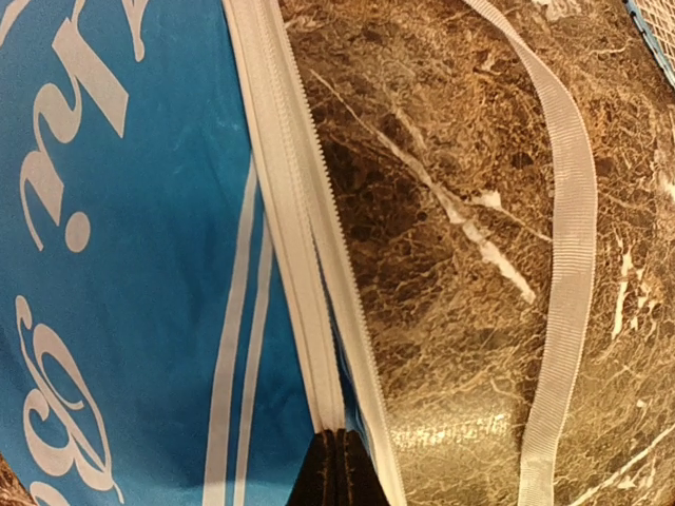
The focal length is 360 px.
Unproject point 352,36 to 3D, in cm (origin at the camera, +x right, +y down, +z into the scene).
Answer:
(0.9, -7.9, 11.6)

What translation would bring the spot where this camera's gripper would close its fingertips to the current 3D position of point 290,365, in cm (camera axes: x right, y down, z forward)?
(-1.4, -2.1, 1.2)

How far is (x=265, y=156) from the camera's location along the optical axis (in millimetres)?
103

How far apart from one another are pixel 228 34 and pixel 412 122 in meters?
0.071

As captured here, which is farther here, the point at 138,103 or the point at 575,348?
the point at 575,348

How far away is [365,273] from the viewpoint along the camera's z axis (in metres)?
0.118

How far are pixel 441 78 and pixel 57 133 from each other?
0.141 meters

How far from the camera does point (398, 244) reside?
0.387 ft

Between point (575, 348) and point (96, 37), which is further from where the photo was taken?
point (575, 348)

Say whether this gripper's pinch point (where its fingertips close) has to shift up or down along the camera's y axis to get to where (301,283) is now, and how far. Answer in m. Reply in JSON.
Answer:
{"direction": "up", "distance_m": 0.046}

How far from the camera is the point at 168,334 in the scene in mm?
103

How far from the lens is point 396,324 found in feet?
0.389

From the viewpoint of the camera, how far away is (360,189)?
0.384 feet

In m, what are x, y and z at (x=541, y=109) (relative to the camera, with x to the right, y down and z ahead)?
(0.085, -0.058, 0.120)

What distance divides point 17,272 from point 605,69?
26.7cm

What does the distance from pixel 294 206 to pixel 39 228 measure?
0.305ft

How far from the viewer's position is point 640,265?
12.4 centimetres

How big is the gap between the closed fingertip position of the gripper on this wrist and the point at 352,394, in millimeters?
17

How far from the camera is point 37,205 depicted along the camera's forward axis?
0.099 meters

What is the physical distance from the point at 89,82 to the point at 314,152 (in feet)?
0.285

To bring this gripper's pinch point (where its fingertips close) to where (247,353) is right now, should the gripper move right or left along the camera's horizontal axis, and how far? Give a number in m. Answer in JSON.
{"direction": "left", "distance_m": 0.027}

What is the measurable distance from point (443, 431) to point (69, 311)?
142 millimetres

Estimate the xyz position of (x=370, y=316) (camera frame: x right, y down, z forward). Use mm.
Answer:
(14, 21, 118)

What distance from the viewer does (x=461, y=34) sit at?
11.8 centimetres
